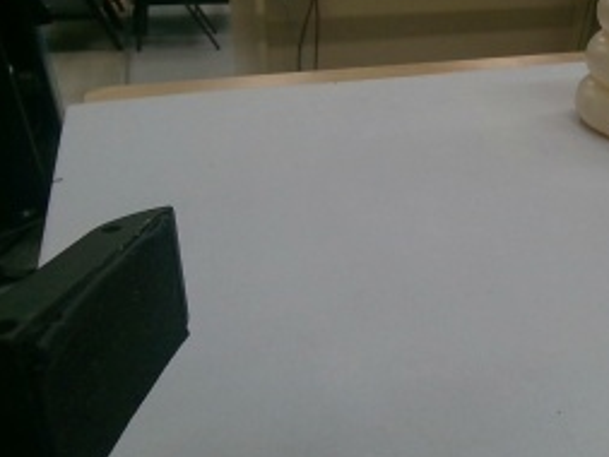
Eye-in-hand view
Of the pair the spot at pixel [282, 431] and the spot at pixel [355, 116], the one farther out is the spot at pixel [355, 116].
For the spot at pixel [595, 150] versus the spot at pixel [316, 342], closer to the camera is the spot at pixel [316, 342].
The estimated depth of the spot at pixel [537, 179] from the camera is 0.296 meters.
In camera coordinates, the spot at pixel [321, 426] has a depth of 0.163 meters.
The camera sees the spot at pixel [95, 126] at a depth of 0.372 meters.
